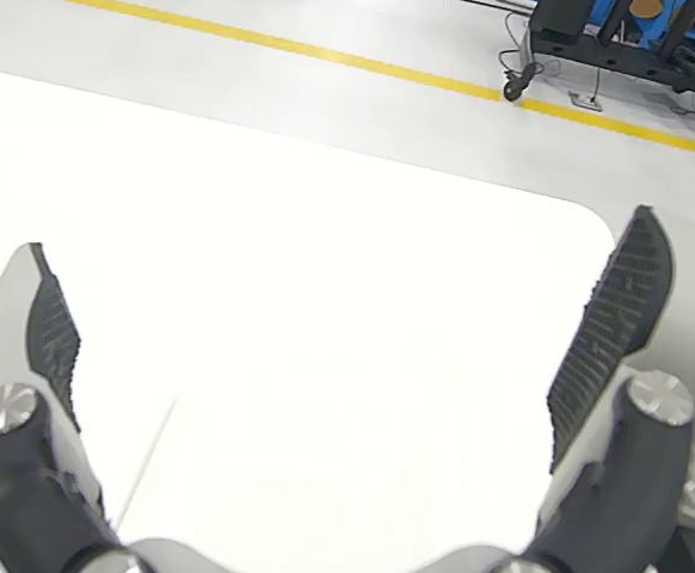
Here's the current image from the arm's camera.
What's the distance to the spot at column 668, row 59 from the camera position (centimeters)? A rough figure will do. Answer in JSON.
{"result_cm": 235}
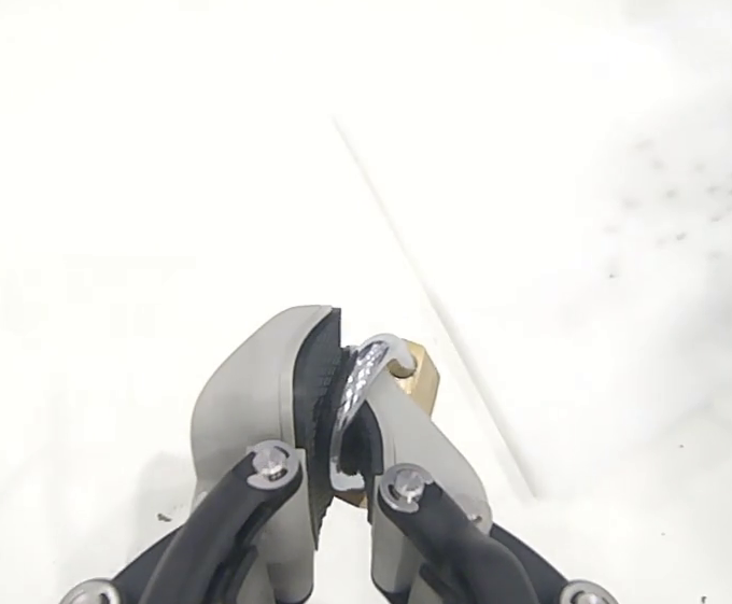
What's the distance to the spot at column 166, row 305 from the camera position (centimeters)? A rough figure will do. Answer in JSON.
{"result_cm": 20}
